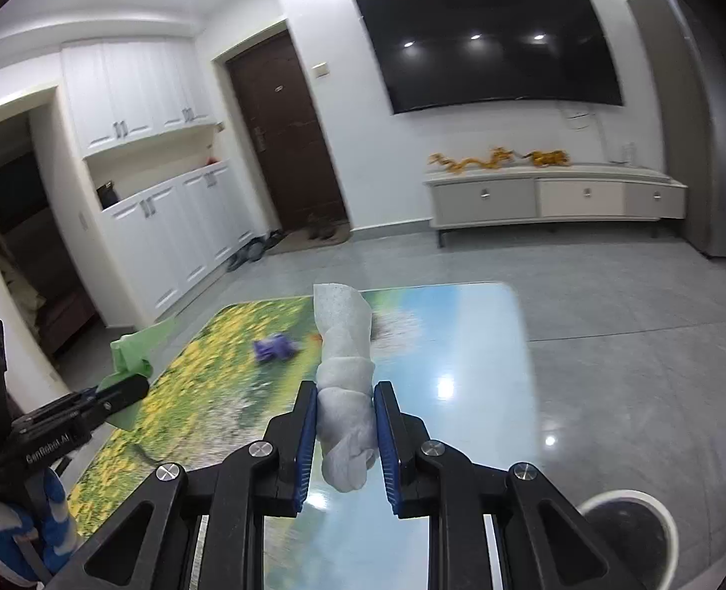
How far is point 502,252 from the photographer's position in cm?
158.1

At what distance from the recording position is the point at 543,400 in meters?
0.74

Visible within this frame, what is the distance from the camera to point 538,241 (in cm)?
159.4

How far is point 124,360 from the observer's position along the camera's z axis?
162mm

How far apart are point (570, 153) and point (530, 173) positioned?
1.521 feet

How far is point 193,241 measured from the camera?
212.8cm

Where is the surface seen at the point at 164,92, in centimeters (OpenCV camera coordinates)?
(-158.5, -171.2, 171.3)

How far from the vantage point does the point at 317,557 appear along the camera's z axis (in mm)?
180

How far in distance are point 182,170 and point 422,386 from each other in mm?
2799

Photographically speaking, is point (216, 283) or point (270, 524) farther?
point (216, 283)

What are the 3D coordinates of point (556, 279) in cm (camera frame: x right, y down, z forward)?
(90.6, -8.5, 123.3)

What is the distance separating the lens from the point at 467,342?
14.30 inches

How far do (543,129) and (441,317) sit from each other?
1.80 m

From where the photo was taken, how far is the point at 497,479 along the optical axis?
70 millimetres

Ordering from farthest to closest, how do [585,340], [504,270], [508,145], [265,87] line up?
[265,87] > [508,145] > [504,270] > [585,340]

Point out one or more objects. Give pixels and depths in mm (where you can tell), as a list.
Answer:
- round white-rimmed bin (650,510)
- twisted white paper towel (345,375): 116 mm

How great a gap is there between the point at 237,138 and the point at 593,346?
3.02 metres
